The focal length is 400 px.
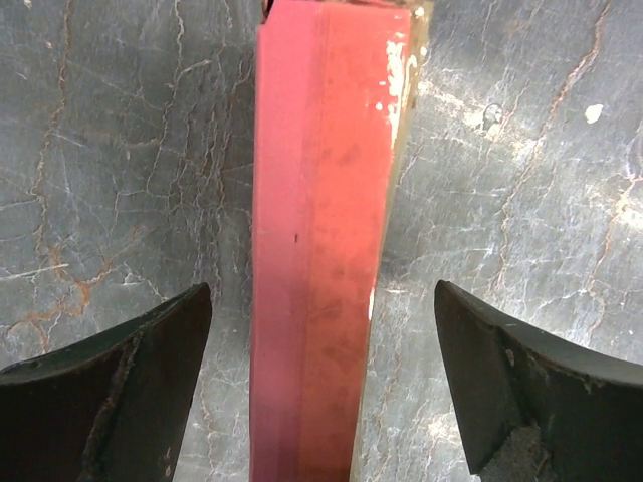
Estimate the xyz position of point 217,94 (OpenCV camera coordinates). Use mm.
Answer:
(-39, -52, 139)

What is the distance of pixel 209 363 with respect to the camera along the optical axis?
17.5cm

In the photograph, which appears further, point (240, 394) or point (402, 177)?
point (240, 394)

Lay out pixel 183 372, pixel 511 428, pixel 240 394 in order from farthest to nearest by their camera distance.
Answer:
pixel 240 394 → pixel 183 372 → pixel 511 428

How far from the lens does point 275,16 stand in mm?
62

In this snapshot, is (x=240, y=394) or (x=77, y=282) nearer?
(x=77, y=282)

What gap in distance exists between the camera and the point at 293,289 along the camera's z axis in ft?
0.249

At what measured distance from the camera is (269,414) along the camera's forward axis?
85mm

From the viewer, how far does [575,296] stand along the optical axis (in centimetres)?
17.9

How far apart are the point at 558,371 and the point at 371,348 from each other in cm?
11.2

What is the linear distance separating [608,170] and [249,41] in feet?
0.491

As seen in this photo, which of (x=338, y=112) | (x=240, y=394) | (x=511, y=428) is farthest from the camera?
(x=240, y=394)

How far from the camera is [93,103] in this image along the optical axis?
0.446 feet

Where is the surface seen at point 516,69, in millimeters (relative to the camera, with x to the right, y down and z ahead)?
(70, -64, 144)

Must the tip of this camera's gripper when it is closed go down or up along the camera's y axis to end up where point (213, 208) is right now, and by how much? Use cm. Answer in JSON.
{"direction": "up", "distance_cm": 3.2}

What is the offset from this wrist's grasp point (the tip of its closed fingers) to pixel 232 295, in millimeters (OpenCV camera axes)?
(-37, 3, 16)

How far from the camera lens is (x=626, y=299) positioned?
0.598 feet

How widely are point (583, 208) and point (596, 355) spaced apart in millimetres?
102

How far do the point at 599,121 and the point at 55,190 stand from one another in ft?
0.688

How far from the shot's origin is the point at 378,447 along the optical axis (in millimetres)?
200

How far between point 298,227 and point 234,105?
8.7 centimetres

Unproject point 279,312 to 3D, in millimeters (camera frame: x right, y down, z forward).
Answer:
(-9, 14, 77)

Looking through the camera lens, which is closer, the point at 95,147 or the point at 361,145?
the point at 361,145

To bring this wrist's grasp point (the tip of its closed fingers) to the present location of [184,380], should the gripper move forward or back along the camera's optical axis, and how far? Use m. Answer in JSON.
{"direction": "back", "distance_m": 0.030}

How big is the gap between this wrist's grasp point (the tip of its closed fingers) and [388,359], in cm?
5.7

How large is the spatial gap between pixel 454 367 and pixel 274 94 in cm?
10.2

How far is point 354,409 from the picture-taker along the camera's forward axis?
0.085 m
